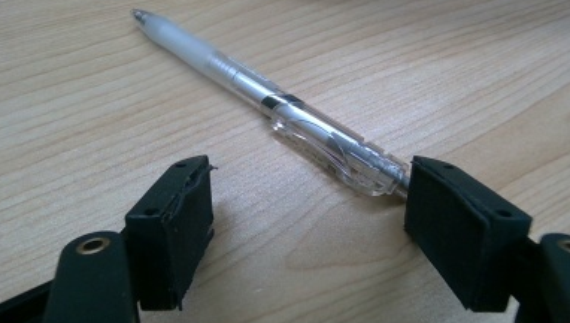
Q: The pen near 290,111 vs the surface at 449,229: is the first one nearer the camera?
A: nope
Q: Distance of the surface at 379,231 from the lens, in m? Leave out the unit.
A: 0.107
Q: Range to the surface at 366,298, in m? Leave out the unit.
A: 0.096
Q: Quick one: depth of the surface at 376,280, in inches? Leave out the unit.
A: 3.9
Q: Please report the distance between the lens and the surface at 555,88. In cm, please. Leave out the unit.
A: 13.9
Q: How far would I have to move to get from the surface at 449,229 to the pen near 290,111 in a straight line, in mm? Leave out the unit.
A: 68
